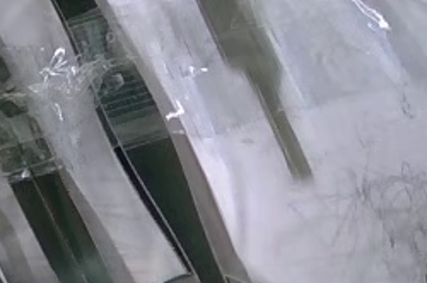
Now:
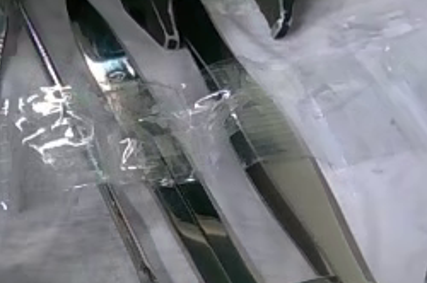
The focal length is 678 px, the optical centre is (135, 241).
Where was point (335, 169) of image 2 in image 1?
[203, 139]
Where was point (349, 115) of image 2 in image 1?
[217, 76]
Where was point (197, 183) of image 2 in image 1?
[56, 173]
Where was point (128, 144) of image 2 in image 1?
out of view
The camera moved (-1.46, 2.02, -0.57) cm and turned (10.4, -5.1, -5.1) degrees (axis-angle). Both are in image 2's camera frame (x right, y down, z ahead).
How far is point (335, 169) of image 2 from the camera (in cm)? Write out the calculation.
Same point in image 1: (203, 139)
Lens distortion: small
Without the rotation = (203, 139) rotated by (-10.4, 5.1, 5.1) degrees = (267, 271)
Parallax in y = 271 - 169 = 102 px
Pixels from centre = 271 - 241 = 30 px
Depth = (focal length · move down - pixels from centre · move ahead) / parallax = (678 · 2.02 - 30 · (-0.57)) / 102 = (1369.56 - (-17.1)) / 102 = 1386.66 / 102 = 13.6 cm
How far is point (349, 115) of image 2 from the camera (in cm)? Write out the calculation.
Same point in image 1: (217, 76)
Lens distortion: small
Without the rotation = (217, 76) rotated by (-10.4, 5.1, 5.1) degrees = (285, 211)
Parallax in y = 211 - 115 = 96 px
Pixels from centre = 211 - 241 = -30 px
Depth = (focal length · move down - pixels from centre · move ahead) / parallax = (678 · 2.02 - (-30) · (-0.57)) / 96 = (1369.56 - 17.1) / 96 = 1352.46 / 96 = 14.1 cm
